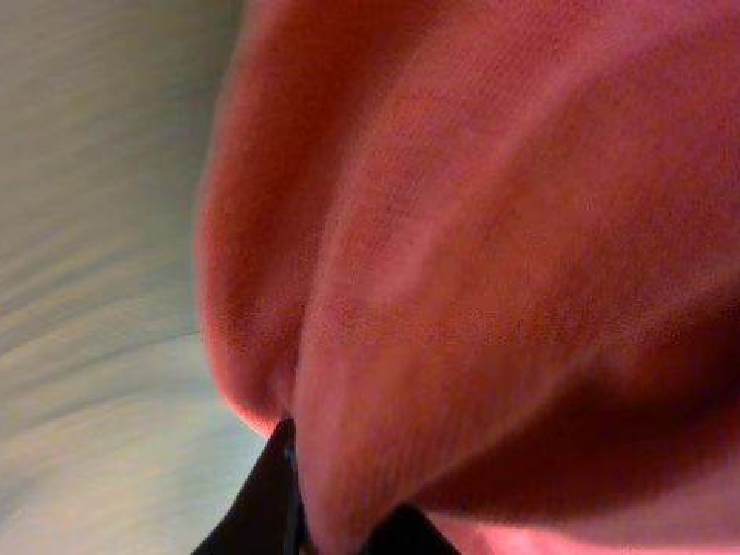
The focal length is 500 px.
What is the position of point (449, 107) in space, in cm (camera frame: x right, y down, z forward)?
(1.2, -2.7, 8.0)

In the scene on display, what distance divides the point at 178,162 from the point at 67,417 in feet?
0.258

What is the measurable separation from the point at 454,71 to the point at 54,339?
0.345ft

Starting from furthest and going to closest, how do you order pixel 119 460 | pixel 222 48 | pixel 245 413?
pixel 119 460, pixel 245 413, pixel 222 48

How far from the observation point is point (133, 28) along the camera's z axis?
0.081 m

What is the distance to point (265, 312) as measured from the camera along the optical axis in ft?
0.299

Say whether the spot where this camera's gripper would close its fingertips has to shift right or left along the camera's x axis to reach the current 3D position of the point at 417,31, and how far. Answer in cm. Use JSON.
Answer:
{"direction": "right", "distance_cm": 1.7}

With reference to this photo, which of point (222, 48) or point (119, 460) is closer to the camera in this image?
point (222, 48)

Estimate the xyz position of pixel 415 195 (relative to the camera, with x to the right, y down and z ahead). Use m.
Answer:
(0.007, -0.014, 0.084)

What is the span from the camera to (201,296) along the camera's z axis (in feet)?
0.301

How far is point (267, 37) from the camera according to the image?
0.075 meters

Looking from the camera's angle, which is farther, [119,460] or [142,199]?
[119,460]

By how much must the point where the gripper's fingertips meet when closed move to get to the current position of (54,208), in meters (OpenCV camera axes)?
(-0.056, -0.049, 0.003)

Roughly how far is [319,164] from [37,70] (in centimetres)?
5.7

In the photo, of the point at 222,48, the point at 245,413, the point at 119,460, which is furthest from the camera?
the point at 119,460

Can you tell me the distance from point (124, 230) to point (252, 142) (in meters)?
0.036

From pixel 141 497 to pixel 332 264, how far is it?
0.296ft

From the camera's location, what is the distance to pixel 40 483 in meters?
0.135

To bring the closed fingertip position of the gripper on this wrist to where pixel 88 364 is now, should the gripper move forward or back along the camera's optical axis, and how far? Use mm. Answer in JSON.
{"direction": "forward", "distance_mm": 18}

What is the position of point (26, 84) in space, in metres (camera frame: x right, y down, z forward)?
(-0.065, -0.037, 0.088)

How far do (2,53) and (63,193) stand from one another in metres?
0.028

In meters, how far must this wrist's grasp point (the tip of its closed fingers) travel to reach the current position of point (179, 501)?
0.054

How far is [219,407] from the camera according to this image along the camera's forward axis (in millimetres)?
109

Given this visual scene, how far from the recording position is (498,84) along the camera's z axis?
79 millimetres

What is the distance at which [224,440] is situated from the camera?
11.2 cm

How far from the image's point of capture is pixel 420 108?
0.080 m
